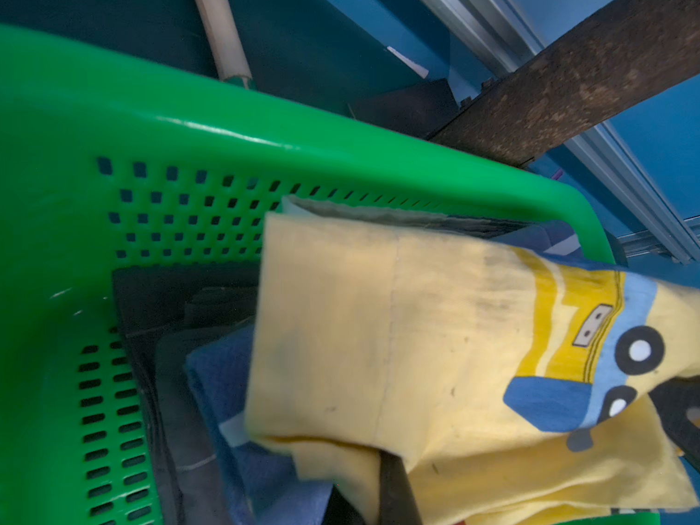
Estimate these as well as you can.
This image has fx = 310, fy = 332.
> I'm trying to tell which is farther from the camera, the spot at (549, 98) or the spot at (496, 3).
I'd go with the spot at (496, 3).
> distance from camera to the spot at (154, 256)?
Roughly 0.147 meters.
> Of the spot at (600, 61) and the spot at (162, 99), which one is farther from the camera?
The spot at (600, 61), it's more distant.
